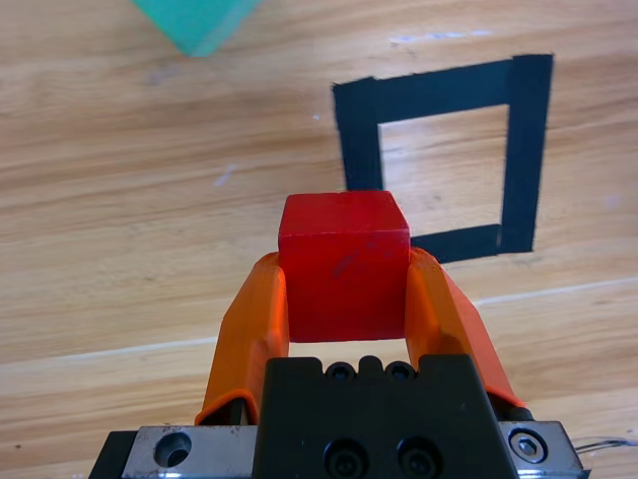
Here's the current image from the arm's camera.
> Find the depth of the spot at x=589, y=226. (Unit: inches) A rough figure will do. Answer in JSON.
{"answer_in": 9}
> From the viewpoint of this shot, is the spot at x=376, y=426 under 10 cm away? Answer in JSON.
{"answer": true}
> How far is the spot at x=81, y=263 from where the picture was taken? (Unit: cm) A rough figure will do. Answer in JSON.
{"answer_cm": 22}
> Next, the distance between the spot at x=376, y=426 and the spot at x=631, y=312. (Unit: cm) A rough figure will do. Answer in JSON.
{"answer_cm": 26}
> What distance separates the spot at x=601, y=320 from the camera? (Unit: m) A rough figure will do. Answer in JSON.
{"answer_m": 0.25}
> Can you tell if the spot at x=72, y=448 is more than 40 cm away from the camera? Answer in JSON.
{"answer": false}
